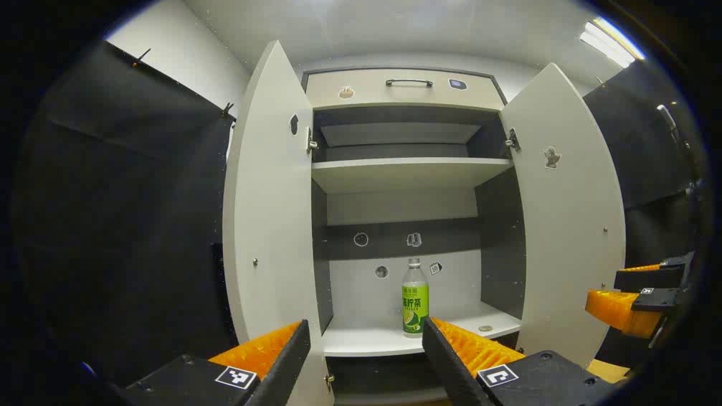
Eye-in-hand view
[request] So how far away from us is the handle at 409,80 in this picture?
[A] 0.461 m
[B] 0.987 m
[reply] [A] 0.461 m
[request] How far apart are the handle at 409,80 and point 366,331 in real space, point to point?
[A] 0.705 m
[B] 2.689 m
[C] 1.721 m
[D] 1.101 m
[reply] [A] 0.705 m
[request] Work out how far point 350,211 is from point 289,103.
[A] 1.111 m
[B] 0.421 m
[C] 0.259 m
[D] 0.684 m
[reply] [B] 0.421 m
